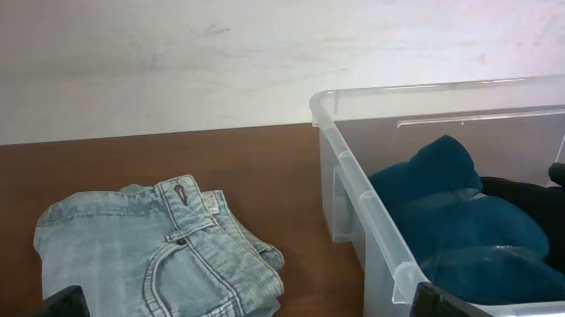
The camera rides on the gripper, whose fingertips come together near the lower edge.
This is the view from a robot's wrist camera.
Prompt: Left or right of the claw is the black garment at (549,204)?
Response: right

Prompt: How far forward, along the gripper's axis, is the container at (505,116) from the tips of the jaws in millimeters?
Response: 283

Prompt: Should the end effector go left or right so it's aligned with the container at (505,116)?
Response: right

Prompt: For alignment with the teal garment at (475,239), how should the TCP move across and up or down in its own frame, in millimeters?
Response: 170 to the right and 75 down

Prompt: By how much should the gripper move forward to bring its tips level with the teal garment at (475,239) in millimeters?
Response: 136

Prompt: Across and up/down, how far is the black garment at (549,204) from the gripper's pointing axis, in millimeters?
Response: 261 to the right and 70 down

